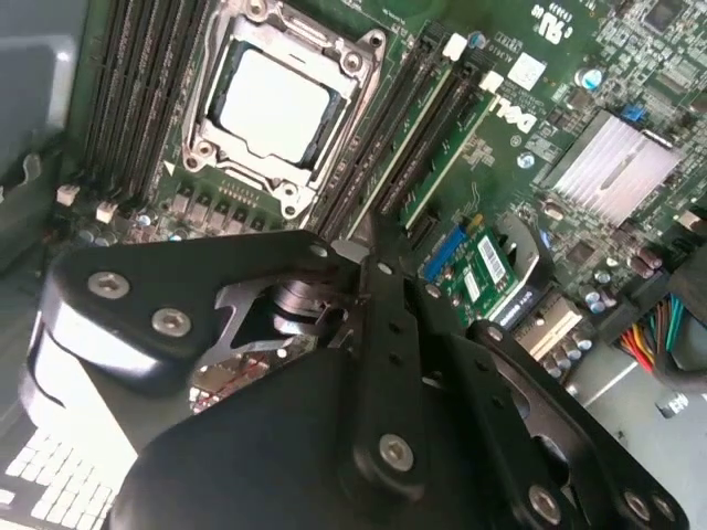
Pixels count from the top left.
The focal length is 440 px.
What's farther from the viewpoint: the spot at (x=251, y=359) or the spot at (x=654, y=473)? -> the spot at (x=251, y=359)
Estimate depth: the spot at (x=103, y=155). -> around 22.5 cm
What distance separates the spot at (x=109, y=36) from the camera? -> around 19.6 cm
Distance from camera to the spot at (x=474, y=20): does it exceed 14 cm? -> yes
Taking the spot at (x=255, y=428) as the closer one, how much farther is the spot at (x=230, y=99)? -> around 13.6 cm
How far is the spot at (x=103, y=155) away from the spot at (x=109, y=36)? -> around 5.8 cm
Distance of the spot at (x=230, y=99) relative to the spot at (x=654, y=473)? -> around 27.5 cm
